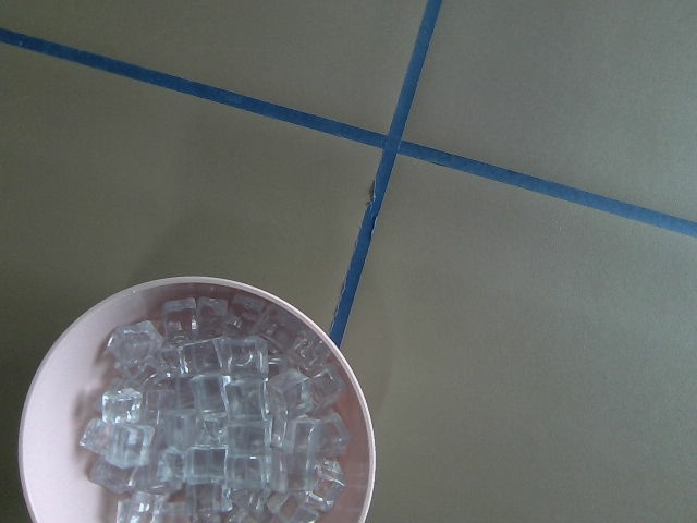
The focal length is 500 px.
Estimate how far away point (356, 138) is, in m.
0.369
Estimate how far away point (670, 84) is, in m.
0.359
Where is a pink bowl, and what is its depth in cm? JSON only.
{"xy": [69, 381], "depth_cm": 31.0}
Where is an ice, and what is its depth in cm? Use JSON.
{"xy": [120, 405], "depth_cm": 31.8}
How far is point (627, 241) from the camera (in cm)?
36.3
